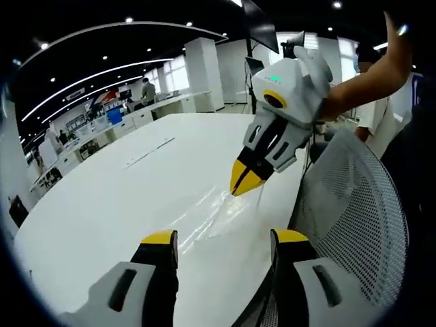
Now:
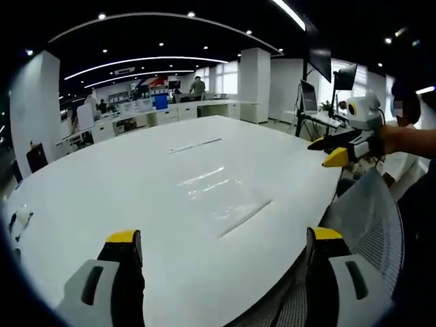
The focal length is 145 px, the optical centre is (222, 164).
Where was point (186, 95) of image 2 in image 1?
[138, 101]
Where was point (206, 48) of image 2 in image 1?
[149, 50]
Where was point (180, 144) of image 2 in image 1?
[136, 155]
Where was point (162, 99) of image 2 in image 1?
[115, 113]
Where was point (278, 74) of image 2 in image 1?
[227, 58]
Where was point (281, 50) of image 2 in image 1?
[224, 35]
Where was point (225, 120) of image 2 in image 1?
[177, 118]
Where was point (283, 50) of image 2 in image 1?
[227, 33]
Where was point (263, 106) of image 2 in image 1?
[217, 93]
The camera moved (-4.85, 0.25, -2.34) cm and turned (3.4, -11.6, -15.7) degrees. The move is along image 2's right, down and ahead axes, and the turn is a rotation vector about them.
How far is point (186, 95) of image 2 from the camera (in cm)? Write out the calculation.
In image 1: (138, 101)
Lens distortion: too large to triangulate
Estimated depth ≈ 351.7 cm
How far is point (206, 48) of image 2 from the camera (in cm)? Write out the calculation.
In image 1: (149, 50)
Lens distortion: too large to triangulate
Estimated depth ≈ 386.1 cm
